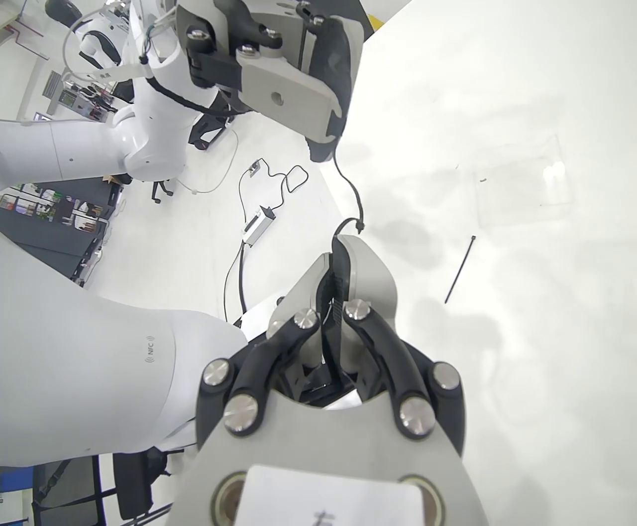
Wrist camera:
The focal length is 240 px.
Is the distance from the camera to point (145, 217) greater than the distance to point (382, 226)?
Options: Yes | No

Yes

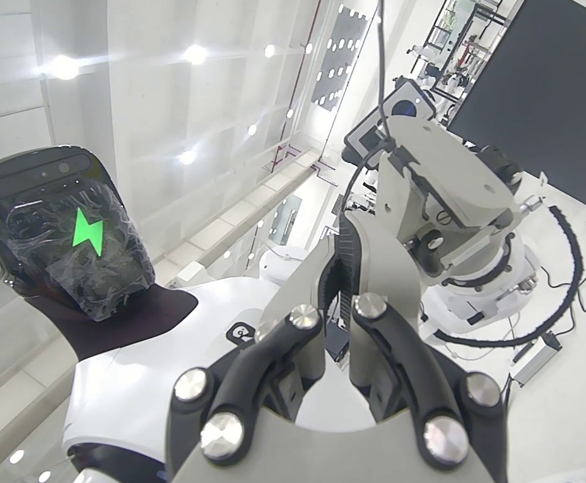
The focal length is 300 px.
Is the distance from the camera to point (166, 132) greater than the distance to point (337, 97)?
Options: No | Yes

No

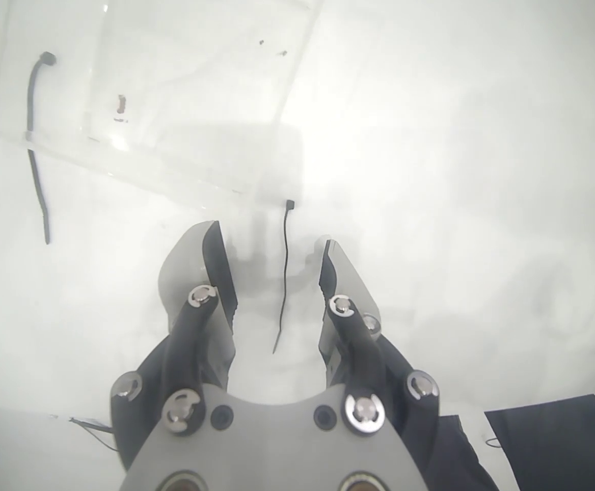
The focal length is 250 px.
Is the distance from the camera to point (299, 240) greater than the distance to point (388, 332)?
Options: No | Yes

No

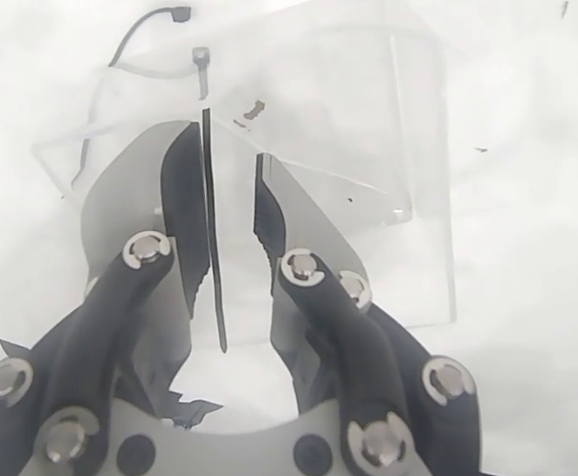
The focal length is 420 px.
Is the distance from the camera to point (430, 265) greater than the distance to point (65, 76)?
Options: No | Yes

Yes

